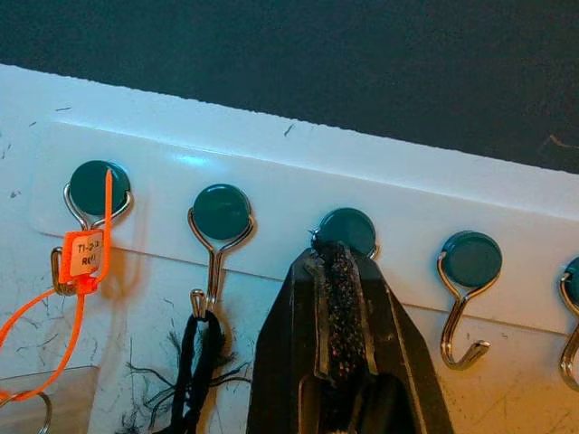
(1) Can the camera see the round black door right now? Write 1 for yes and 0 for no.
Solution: 0
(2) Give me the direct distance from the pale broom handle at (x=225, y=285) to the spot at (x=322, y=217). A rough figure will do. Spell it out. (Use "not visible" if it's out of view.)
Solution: not visible
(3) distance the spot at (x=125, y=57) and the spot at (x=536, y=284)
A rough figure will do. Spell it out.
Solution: fifteen centimetres
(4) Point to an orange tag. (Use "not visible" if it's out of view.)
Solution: (x=84, y=254)
